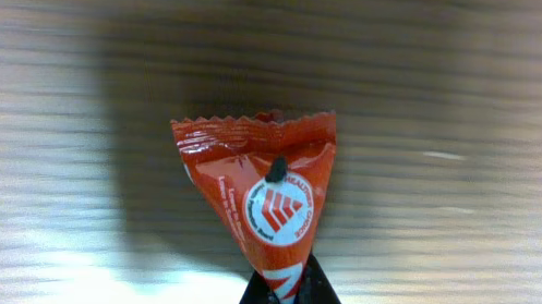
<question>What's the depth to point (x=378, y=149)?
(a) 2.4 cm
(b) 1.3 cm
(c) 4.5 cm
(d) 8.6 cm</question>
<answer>(d)</answer>
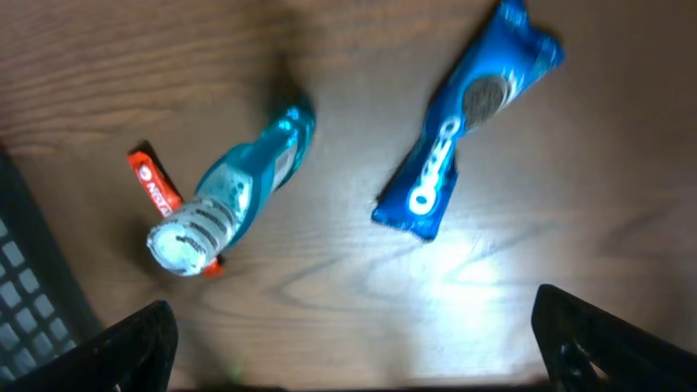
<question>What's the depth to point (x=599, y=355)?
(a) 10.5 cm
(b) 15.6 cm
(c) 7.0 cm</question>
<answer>(c)</answer>
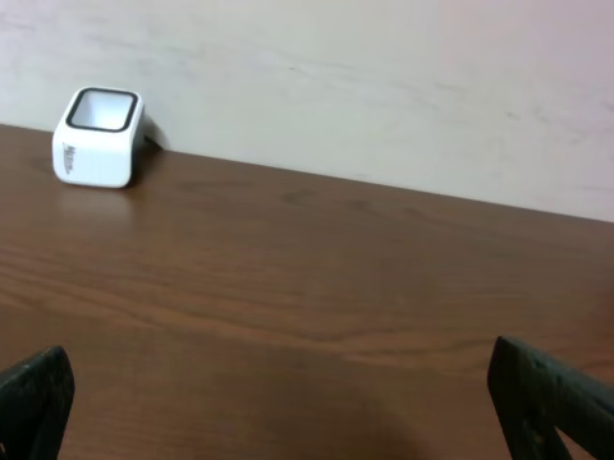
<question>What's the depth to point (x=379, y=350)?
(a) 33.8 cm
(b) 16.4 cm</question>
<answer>(a)</answer>
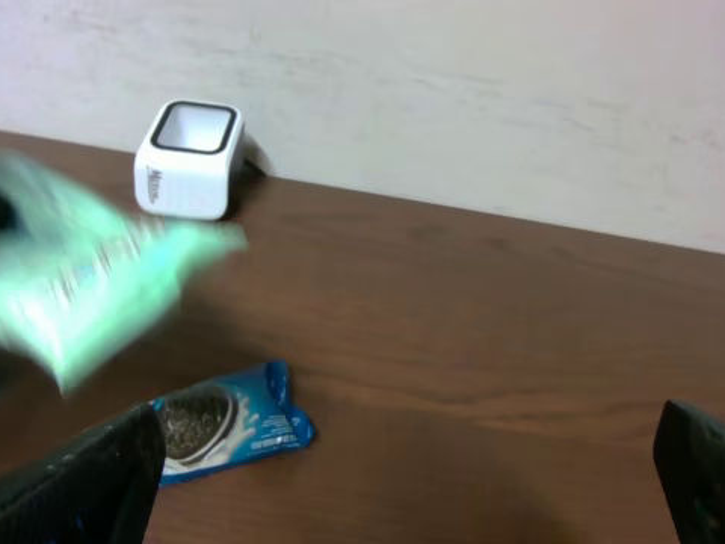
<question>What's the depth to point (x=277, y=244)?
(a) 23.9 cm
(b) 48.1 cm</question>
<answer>(b)</answer>
